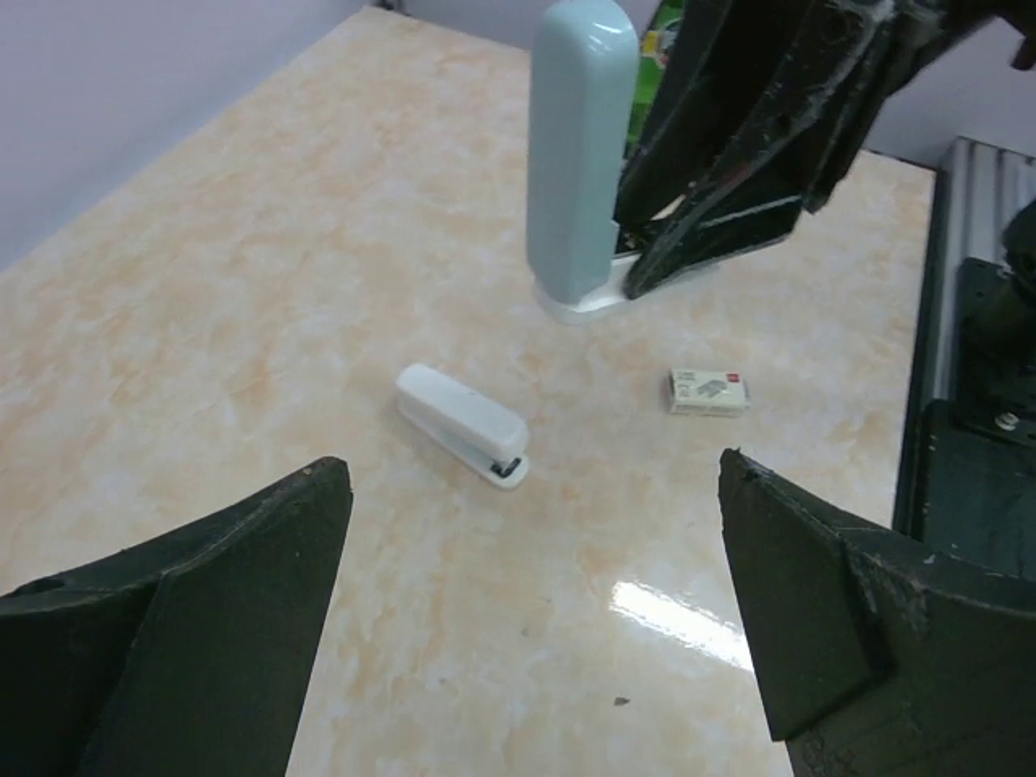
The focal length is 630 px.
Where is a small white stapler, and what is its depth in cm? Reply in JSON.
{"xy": [462, 421], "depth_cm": 39.7}
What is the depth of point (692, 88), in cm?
23.4
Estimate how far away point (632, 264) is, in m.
0.249
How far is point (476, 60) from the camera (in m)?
0.740
